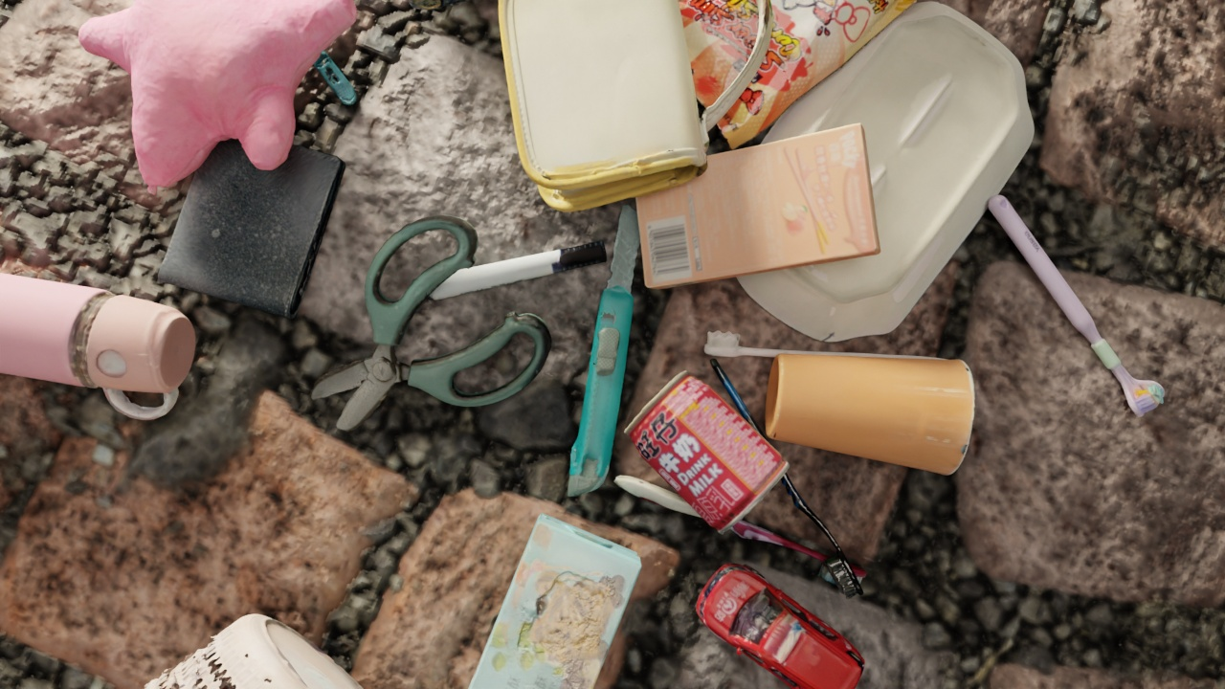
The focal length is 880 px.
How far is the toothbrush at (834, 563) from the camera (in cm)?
60.6
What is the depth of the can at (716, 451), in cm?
58.4
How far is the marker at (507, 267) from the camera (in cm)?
61.3
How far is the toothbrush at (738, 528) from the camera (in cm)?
61.1
